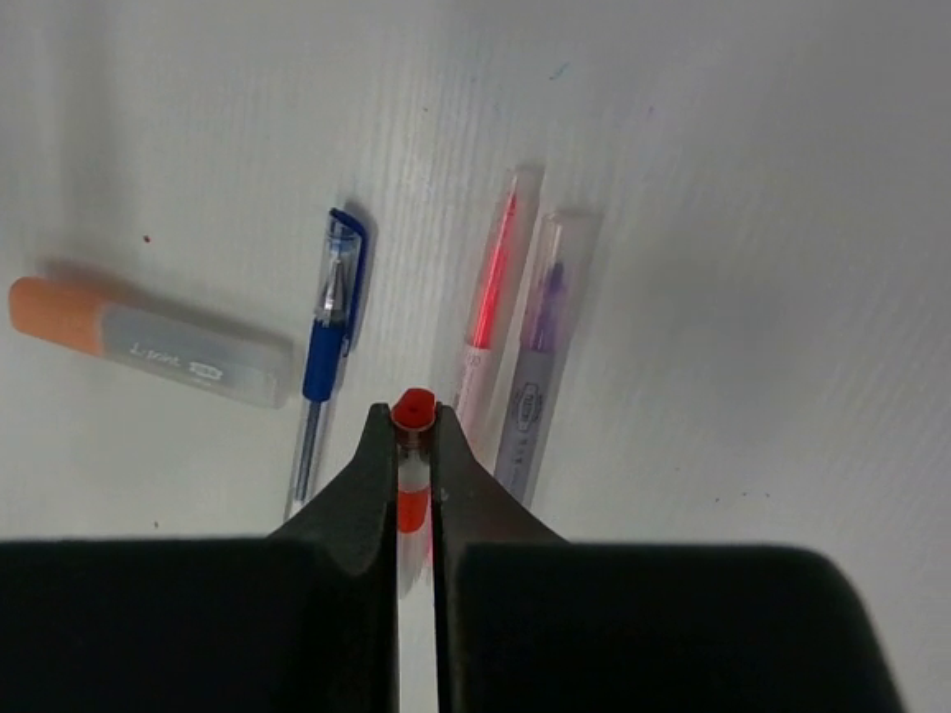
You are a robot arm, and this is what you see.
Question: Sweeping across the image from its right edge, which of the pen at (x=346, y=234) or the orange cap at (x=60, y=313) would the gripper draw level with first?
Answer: the pen

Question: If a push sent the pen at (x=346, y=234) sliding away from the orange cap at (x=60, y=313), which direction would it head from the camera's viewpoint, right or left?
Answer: right

